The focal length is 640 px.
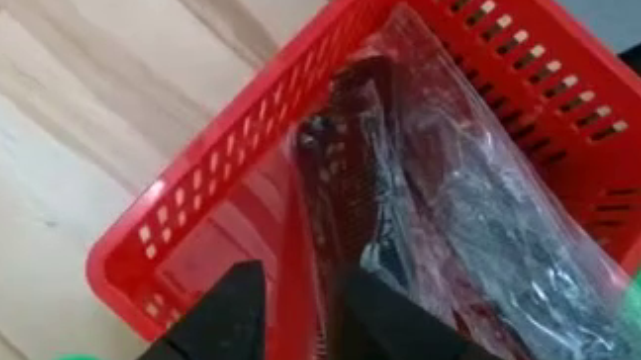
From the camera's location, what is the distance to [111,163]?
0.212 metres

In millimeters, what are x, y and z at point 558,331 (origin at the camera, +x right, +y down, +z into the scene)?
(61, 39, 175)

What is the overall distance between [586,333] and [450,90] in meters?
0.080

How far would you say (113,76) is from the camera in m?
0.218

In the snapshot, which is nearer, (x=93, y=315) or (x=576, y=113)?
(x=93, y=315)

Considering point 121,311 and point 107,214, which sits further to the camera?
point 107,214

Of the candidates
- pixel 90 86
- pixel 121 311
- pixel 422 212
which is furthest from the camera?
pixel 90 86

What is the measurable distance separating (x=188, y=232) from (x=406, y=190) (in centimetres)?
7.1

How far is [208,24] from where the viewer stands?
23.2 centimetres

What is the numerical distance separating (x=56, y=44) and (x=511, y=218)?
0.158m

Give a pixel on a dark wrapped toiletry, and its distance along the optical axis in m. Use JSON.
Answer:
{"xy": [452, 212], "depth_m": 0.192}

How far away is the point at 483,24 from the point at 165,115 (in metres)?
0.111

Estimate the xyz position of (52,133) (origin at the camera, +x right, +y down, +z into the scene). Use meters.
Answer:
(-0.091, -0.016, 0.208)

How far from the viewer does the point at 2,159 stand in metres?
0.201

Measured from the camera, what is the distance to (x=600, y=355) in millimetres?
172

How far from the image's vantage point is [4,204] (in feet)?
0.653

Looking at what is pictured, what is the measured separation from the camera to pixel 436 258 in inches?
7.30

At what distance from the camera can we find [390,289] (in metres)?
0.094
